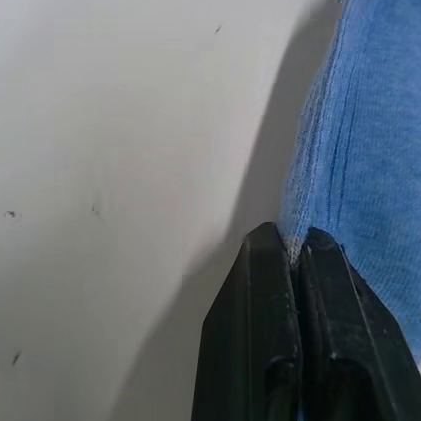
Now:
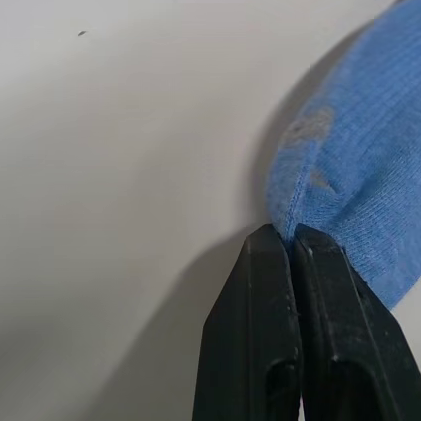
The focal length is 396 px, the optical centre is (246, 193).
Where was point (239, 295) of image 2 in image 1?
on the gripper
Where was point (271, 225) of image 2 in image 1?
on the gripper
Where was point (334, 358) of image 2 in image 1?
on the gripper
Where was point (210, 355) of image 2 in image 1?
on the gripper
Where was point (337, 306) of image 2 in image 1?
on the gripper
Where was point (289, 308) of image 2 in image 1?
on the gripper
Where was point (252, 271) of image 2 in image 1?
on the gripper
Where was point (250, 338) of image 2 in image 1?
on the gripper
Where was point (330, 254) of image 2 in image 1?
on the gripper
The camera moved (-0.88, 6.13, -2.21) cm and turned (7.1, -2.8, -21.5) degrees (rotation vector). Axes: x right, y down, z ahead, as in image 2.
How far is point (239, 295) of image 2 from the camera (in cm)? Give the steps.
Same point in image 1: it moves with the camera, so can't triangulate
Estimated depth ~ 6.7 cm
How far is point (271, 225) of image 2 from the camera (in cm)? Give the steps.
Same point in image 1: it moves with the camera, so can't triangulate
Estimated depth ~ 8.8 cm
